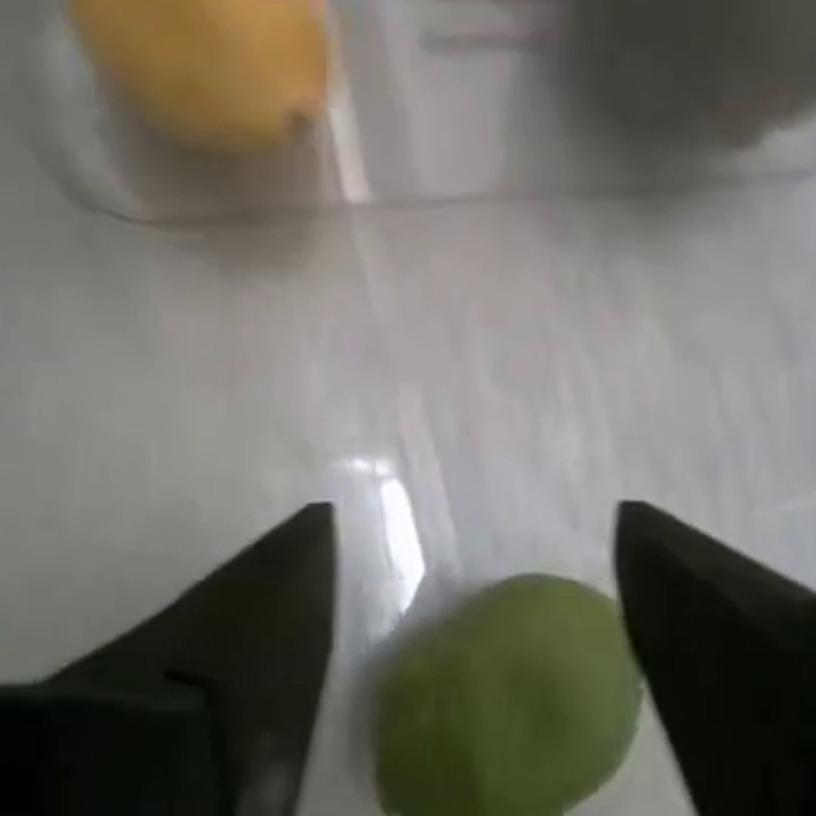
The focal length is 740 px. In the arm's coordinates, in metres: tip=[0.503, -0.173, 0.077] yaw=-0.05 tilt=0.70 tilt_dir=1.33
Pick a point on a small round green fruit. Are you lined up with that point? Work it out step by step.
Small round green fruit: at (511, 690)
Going straight down, the gripper lands at: (407, 585)
Error right in the image ≈ 0.014 m
Error up in the image ≈ -0.022 m
Image right, in the arm's axes = (cos(yaw), sin(yaw)) = (cos(-0.05), sin(-0.05)) = (0.999, -0.050)
Image up, in the arm's axes = (-sin(yaw), cos(yaw)) = (0.050, 0.999)
Move = error right × image right + error up × image up = 0.014 × (0.999, -0.050) + (-0.022) × (0.050, 0.999) = (0.013, -0.023) m
Goal = tip + move = (0.503, -0.173) + (0.013, -0.023) = (0.516, -0.196) m
Length of the move = √(0.013² + (-0.023)²) = 0.026 m
Lined up (within 0.02 m)? 0.026 ≥ 0.02, so no
